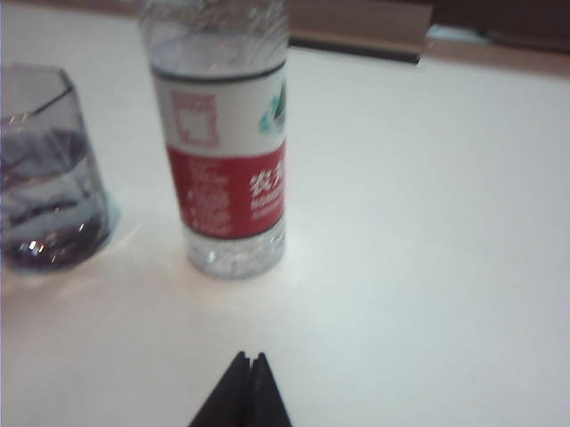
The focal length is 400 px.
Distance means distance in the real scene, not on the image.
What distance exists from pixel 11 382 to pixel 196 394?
89 millimetres

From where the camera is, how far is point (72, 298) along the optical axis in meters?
0.230

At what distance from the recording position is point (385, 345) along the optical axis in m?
0.211

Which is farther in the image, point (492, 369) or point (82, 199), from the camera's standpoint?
point (82, 199)

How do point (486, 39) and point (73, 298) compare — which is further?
point (486, 39)

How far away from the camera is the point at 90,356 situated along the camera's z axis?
0.202 meters

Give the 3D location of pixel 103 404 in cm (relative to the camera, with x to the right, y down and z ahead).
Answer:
(-8.5, 8.7, 18.5)

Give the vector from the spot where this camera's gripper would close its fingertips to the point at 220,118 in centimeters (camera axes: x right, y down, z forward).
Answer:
(-2.1, -7.7, 7.6)

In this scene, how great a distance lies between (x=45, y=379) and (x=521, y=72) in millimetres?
595

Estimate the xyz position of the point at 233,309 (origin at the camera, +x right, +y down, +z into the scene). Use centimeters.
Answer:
(-3.1, 5.4, 22.6)

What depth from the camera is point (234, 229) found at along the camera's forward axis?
0.700ft

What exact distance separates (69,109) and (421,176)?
256 mm

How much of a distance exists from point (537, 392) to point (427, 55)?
1.606 feet

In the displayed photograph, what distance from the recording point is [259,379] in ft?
0.282

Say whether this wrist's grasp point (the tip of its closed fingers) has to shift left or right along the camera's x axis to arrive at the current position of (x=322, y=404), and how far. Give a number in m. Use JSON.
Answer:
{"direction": "right", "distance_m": 0.024}

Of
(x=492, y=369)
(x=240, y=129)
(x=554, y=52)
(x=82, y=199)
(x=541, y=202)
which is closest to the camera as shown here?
(x=240, y=129)

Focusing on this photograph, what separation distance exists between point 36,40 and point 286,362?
0.614 metres

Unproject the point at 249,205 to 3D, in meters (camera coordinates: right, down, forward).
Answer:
(-0.021, -0.003, 0.206)

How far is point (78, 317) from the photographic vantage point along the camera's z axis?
22.0 cm

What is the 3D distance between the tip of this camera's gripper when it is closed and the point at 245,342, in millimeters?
120

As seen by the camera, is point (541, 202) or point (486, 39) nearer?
point (541, 202)

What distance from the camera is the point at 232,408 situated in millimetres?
78

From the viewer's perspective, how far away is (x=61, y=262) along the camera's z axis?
243 millimetres

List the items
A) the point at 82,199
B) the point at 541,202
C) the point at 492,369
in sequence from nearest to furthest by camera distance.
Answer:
1. the point at 492,369
2. the point at 82,199
3. the point at 541,202

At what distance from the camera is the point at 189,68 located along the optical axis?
15.7 centimetres

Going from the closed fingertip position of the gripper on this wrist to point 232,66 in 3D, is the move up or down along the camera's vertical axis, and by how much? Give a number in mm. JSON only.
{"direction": "up", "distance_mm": 95}

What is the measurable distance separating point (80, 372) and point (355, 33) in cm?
58.6
